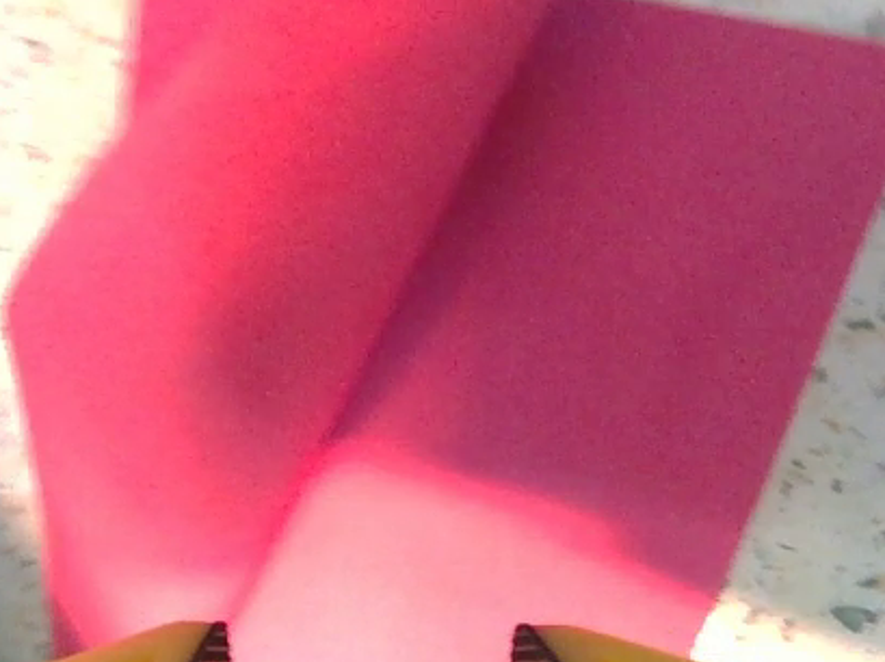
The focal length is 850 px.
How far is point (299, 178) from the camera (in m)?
0.107
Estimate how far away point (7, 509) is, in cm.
15.4
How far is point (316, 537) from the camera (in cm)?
12.6
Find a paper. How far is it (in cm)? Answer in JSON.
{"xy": [552, 442], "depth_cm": 10.7}
